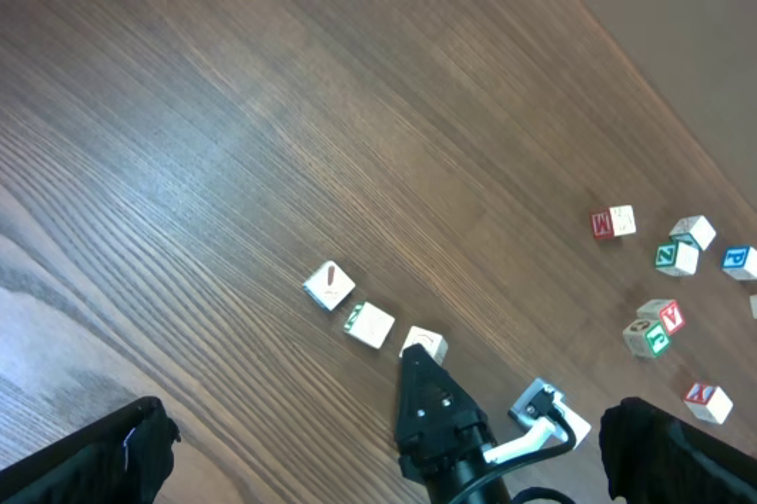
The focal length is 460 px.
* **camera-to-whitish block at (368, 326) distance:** 0.390 m
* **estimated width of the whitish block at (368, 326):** 0.035 m
